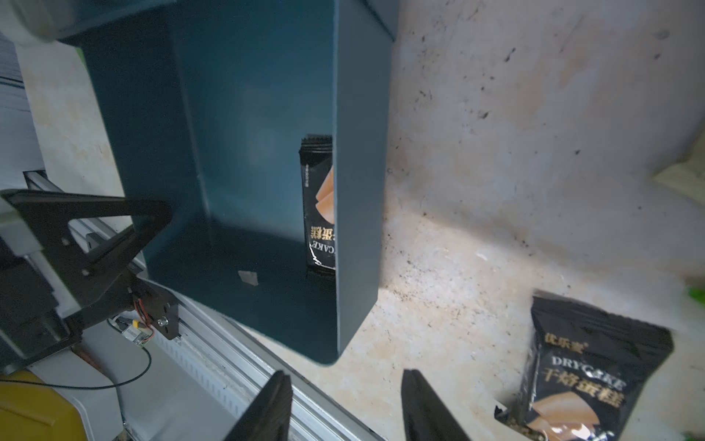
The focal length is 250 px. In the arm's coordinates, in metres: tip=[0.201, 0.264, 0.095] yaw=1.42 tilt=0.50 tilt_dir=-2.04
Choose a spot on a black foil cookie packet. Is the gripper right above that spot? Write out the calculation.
Black foil cookie packet: at (596, 354)
Spot straight below the gripper: (413, 276)
Gap right in the image ≈ 0.091 m
Gap up in the image ≈ -0.011 m
Image right, in the arm's axes = (cos(yaw), sin(yaw)) = (cos(1.42), sin(1.42)) = (0.150, 0.989)
Image up, in the arm's axes = (-sin(yaw), cos(yaw)) = (-0.989, 0.150)
Move = gap right × image right + gap up × image up = 0.091 × (0.150, 0.989) + (-0.011) × (-0.989, 0.150) = (0.025, 0.088) m
Target = tip + move = (0.201, 0.264) + (0.025, 0.088) = (0.226, 0.352) m
Distance to move = √(0.025² + 0.088²) = 0.091 m
Lined up (within 0.02 m)? 0.091 ≥ 0.02, so no
